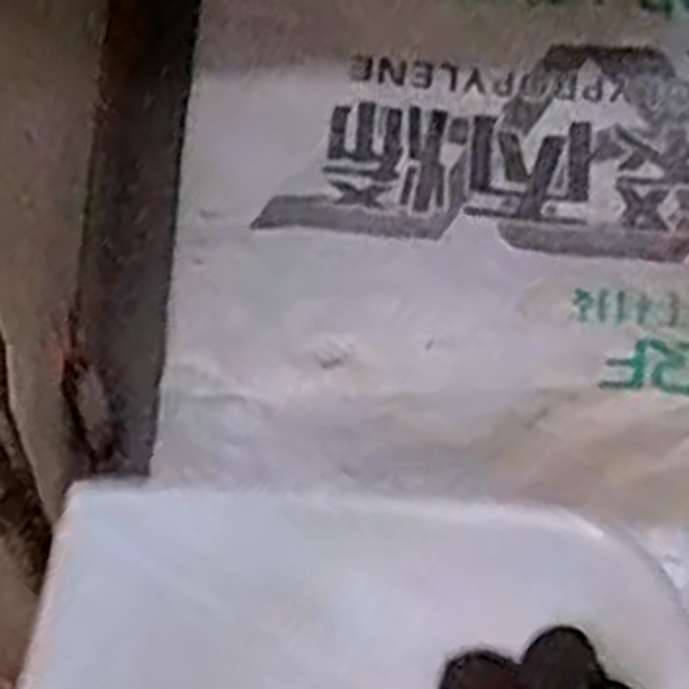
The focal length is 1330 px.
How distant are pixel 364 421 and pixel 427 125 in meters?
0.306

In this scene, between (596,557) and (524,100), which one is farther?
(524,100)

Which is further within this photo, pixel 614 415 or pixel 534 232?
pixel 534 232

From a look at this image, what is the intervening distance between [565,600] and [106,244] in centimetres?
66.5

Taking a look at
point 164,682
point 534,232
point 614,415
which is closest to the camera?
point 164,682

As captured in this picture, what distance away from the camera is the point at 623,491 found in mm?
981

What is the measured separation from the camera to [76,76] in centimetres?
105.7

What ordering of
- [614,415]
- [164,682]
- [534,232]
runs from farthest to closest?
1. [534,232]
2. [614,415]
3. [164,682]

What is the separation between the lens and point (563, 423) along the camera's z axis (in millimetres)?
1025

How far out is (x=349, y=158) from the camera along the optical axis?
1175mm

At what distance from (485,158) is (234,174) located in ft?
0.717

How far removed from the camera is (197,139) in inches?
45.68

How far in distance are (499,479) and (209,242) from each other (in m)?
0.331

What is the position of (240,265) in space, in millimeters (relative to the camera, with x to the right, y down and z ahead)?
(-85, -64, 1111)

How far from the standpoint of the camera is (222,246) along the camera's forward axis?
1.118 metres

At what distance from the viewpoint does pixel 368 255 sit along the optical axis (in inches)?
44.67

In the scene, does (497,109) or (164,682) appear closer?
(164,682)

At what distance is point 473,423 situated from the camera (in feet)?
3.367

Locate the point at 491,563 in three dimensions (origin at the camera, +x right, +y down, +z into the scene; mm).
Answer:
(59, 87, 524)

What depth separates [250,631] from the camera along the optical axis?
1.668 ft

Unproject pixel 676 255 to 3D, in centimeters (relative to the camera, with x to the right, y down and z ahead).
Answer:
(28.4, -7.6, 113.1)

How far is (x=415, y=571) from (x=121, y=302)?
24.70 inches

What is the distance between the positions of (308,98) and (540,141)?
20.9 cm
